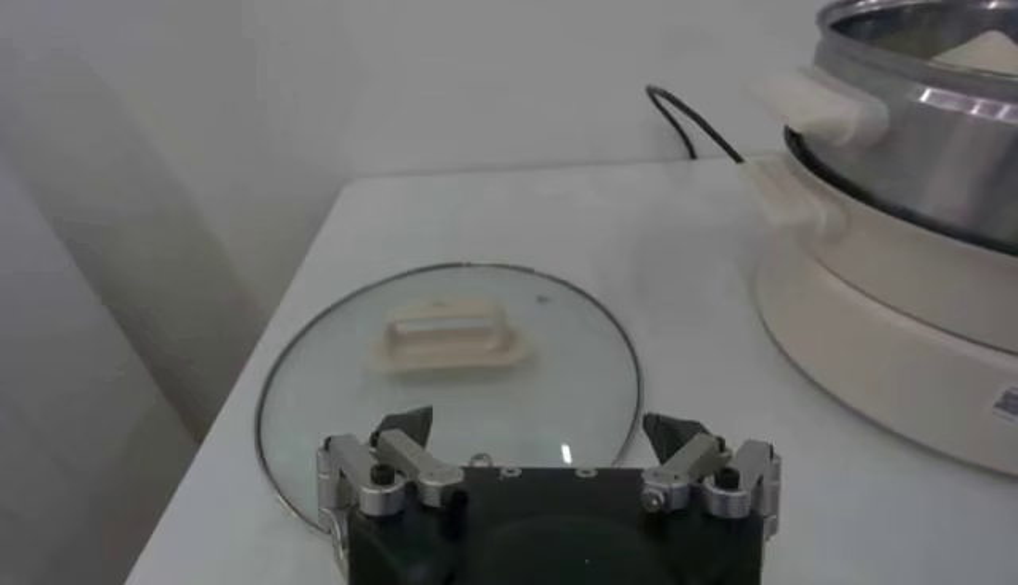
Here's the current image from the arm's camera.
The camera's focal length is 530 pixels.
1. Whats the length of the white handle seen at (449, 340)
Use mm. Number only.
96
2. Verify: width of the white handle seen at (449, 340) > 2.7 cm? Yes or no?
yes
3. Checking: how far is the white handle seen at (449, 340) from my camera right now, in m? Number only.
0.376
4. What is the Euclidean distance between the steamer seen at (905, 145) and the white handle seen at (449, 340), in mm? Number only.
294
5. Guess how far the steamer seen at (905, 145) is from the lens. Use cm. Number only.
27.1
